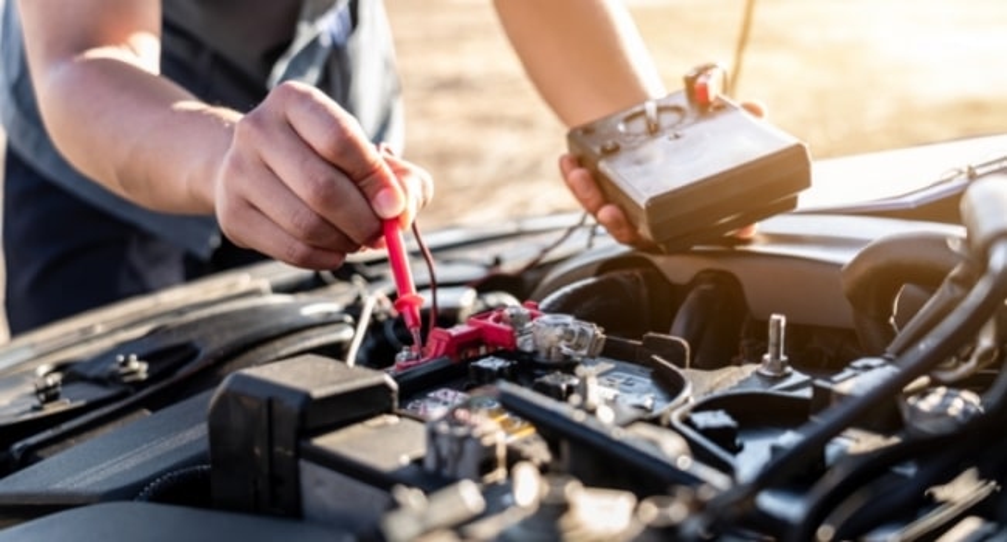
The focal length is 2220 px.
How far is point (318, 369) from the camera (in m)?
1.03
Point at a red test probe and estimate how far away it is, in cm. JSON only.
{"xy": [405, 284], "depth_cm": 119.8}
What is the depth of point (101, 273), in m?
1.79
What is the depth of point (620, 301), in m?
1.30
